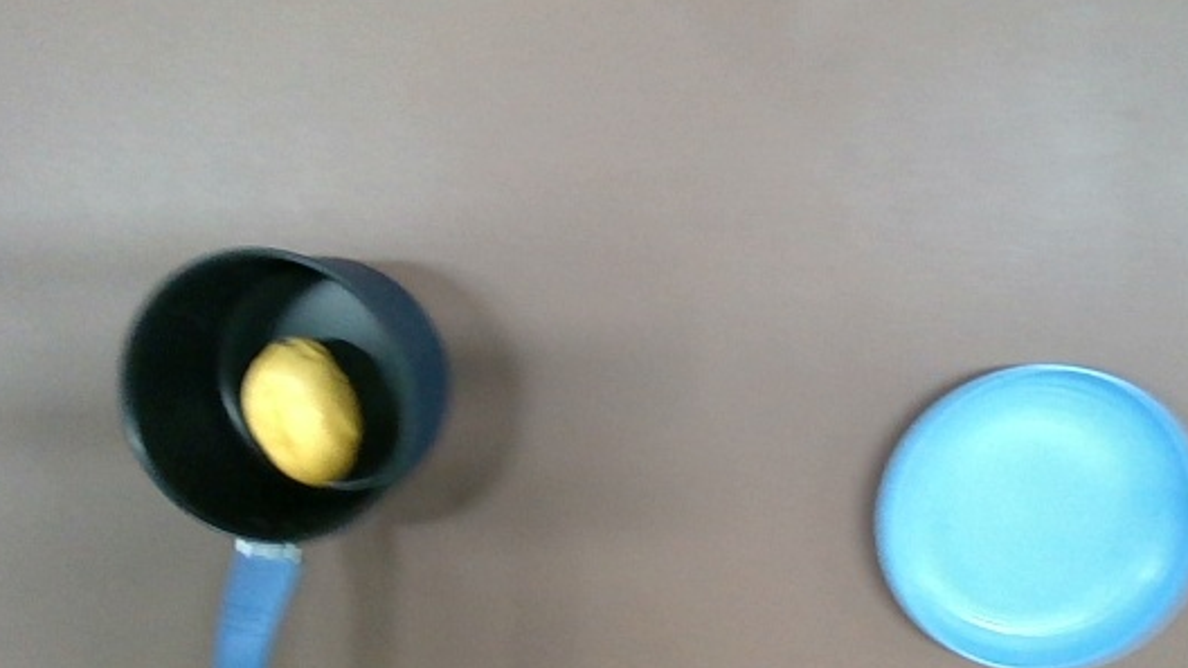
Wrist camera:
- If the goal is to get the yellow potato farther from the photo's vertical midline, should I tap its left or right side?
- right
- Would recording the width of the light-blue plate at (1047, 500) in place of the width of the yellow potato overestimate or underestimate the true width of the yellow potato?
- overestimate
